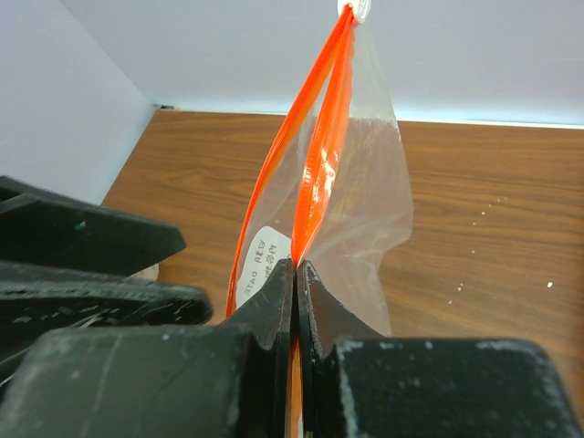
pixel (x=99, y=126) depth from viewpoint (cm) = 70.9
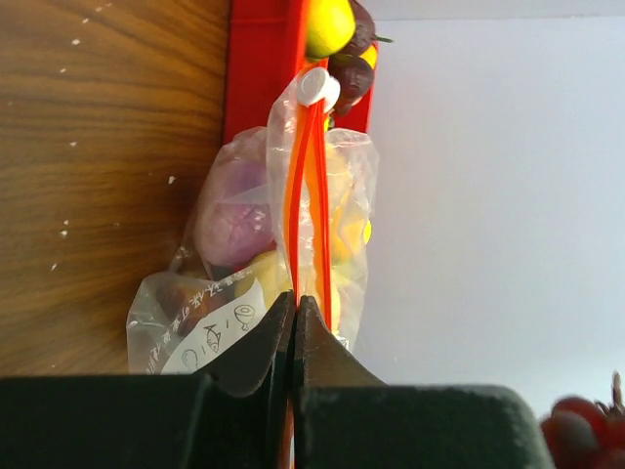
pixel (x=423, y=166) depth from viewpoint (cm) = 63.2
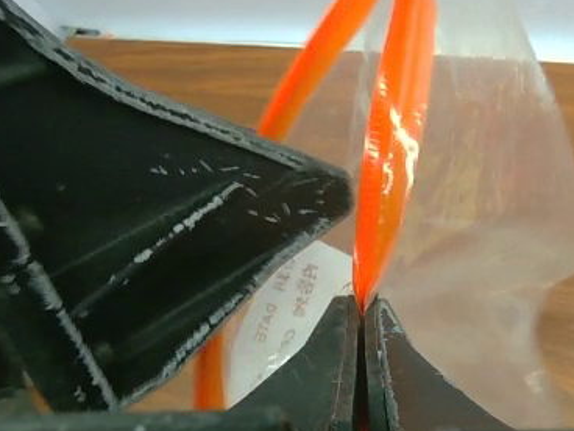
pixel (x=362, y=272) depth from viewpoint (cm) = 13.9
